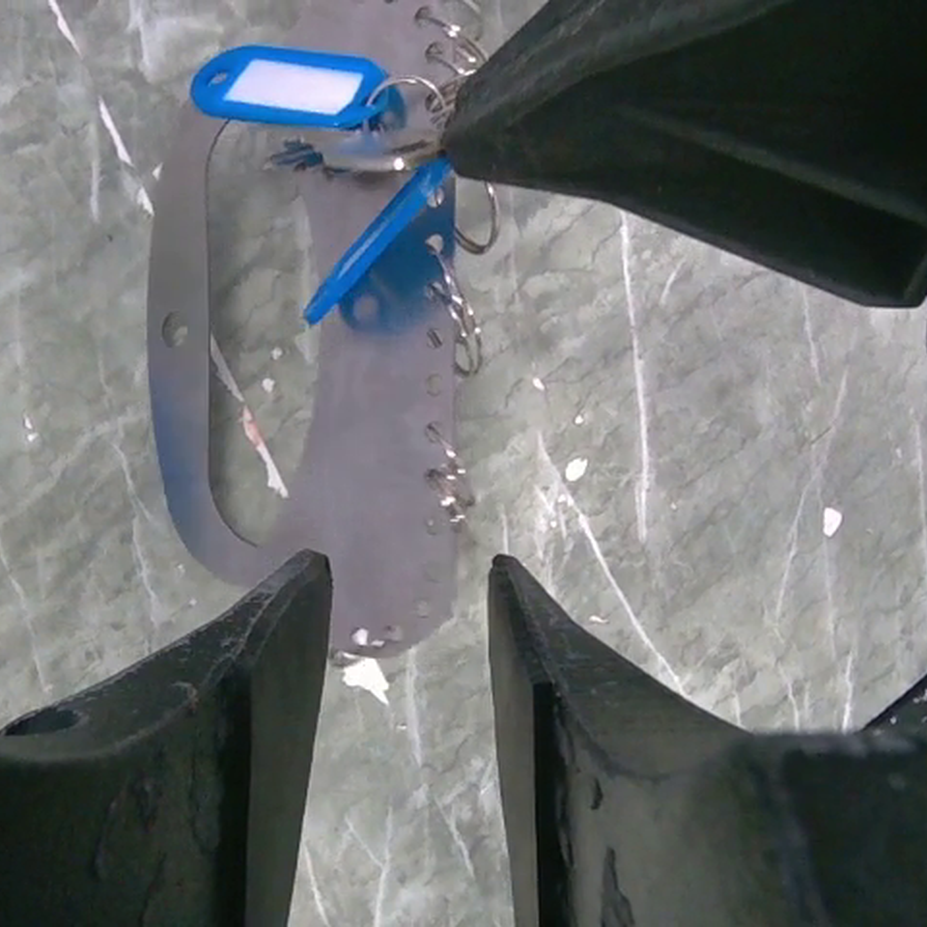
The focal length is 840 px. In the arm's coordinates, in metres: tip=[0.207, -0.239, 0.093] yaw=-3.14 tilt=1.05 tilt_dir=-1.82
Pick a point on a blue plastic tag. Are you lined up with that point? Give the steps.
Blue plastic tag: pixel (269, 85)
Going straight down, the gripper lands at: (298, 564)
Gap right in the image ≈ -0.022 m
Gap up in the image ≈ 0.102 m
Image right, in the arm's axes = (cos(yaw), sin(yaw)) = (cos(-3.14), sin(-3.14)) = (-1.000, -0.002)
Image up, in the arm's axes = (-sin(yaw), cos(yaw)) = (0.002, -1.000)
Move = gap right × image right + gap up × image up = -0.022 × (-1.000, -0.002) + 0.102 × (0.002, -1.000) = (0.022, -0.102) m
Goal = tip + move = (0.207, -0.239) + (0.022, -0.102) = (0.229, -0.341) m
Length of the move = √(0.022² + (-0.102)²) = 0.104 m
Lined up (within 0.02 m)? 0.104 ≥ 0.02, so no
